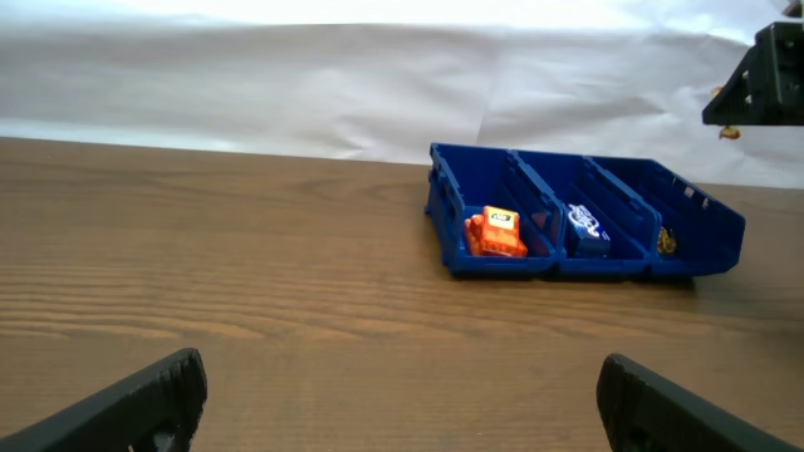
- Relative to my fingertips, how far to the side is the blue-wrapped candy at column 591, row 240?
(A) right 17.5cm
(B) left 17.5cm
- A
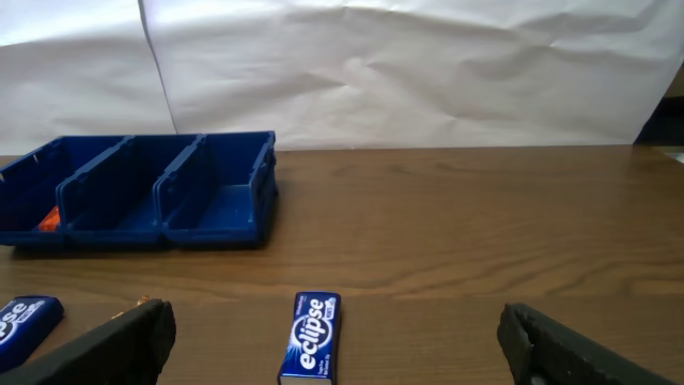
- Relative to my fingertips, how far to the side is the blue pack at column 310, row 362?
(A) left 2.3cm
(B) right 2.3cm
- A
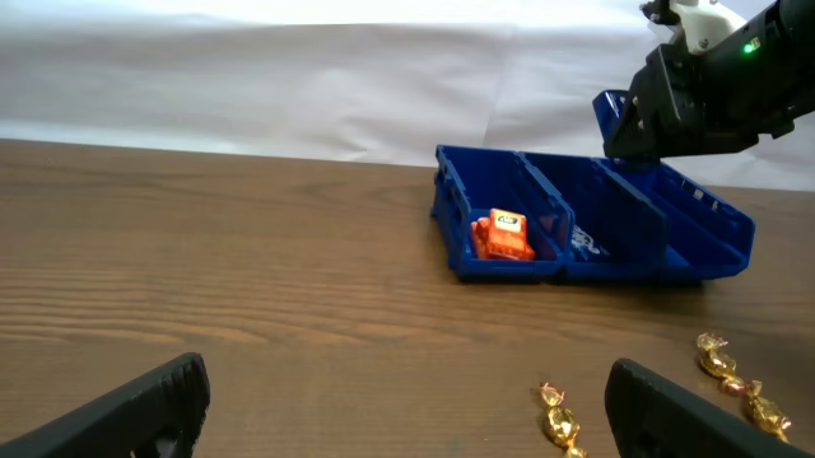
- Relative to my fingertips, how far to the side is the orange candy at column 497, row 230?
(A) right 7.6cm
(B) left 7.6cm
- A
